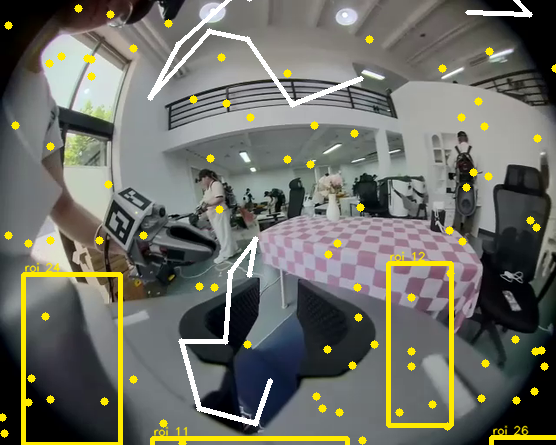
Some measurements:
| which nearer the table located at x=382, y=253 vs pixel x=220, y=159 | the table located at x=382, y=253 |
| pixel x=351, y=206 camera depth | 3.31 m |
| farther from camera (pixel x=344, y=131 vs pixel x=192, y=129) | pixel x=344, y=131 |
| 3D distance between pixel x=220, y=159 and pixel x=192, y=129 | 2.45 m |
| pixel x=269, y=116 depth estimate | 2.33 m |
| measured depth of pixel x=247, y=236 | 3.65 m |
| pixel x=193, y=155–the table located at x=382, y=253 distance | 5.08 m |
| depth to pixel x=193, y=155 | 3.69 m |
